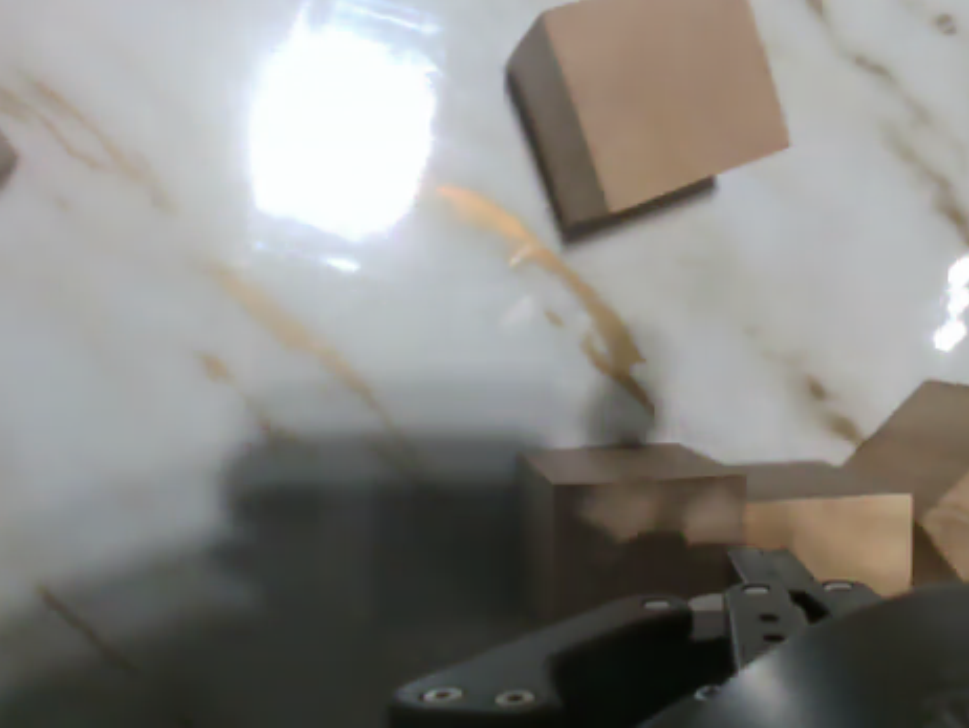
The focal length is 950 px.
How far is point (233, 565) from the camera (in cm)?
30.3
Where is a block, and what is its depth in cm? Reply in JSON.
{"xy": [640, 80], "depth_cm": 26.3}
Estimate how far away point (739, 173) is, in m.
0.34
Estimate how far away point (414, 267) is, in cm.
31.1
